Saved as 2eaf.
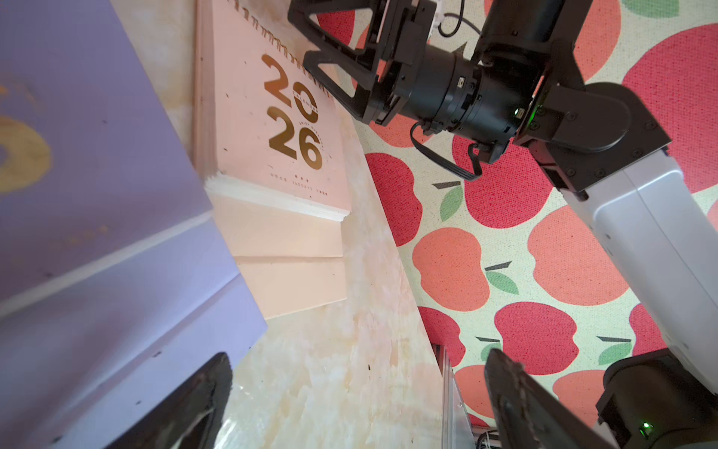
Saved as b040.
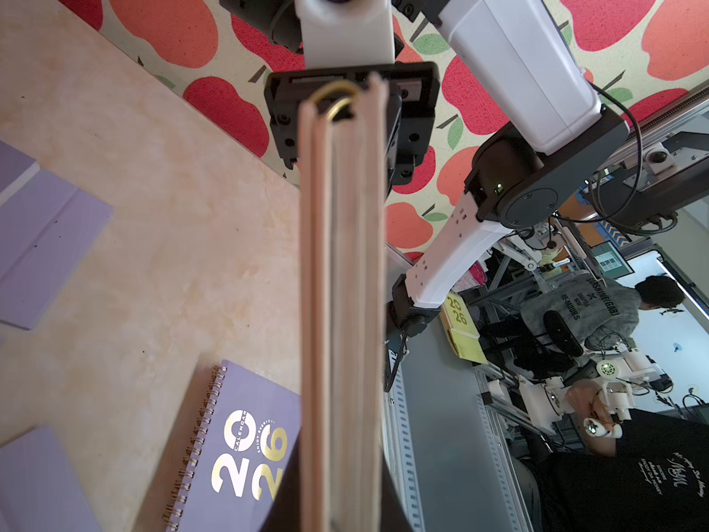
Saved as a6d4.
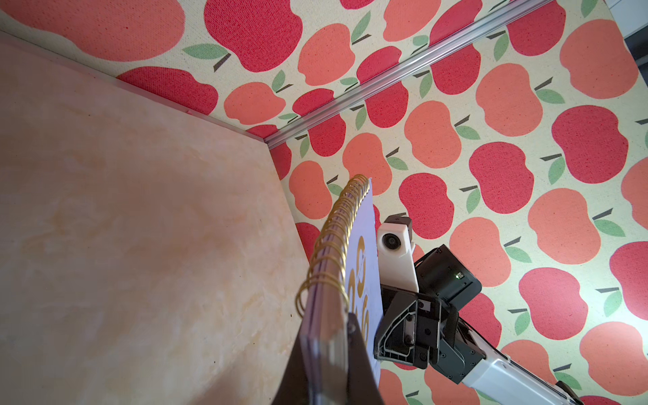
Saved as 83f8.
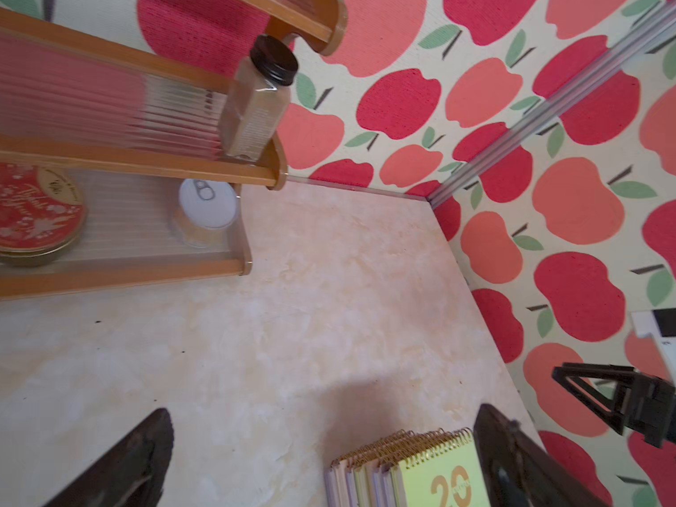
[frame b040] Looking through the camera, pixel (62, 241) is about 274 mm away.
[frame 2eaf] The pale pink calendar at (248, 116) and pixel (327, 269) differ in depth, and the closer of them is the pale pink calendar at (248, 116).
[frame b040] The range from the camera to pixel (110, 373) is 261 mm.
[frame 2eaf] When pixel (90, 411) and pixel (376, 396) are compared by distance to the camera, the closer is pixel (90, 411).
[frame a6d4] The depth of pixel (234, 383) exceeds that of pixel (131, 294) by 76 mm.
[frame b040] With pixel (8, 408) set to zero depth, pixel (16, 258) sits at 37 mm.
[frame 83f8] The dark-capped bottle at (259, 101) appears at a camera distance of 261 mm.
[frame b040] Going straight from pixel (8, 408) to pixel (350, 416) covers 307 mm.
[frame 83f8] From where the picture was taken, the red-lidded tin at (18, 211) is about 267 mm away.
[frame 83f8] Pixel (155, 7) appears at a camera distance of 306 mm.
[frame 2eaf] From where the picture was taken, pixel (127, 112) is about 109 mm away.
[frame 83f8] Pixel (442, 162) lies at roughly 804 mm from the camera.
